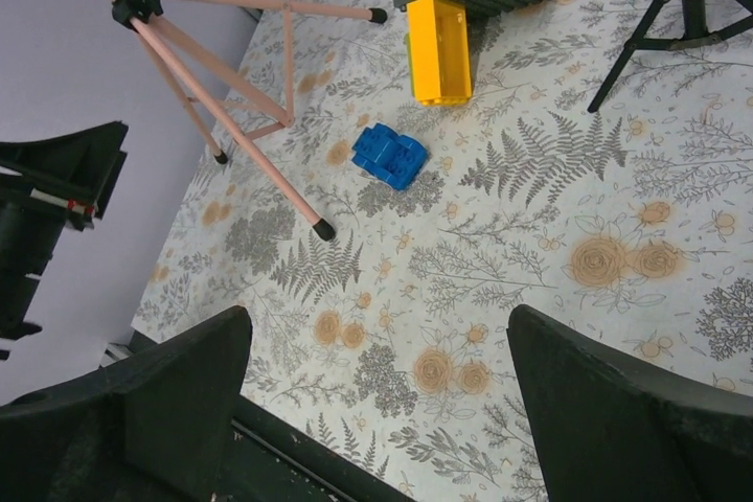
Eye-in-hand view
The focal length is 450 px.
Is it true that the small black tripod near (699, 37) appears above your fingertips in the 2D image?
Yes.
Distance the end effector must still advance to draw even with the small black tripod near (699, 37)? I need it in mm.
Approx. 281 mm.
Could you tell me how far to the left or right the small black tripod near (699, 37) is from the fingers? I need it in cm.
25.3 cm right, roughly.
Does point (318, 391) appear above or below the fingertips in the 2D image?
In the 2D image, point (318, 391) is below the fingertips.
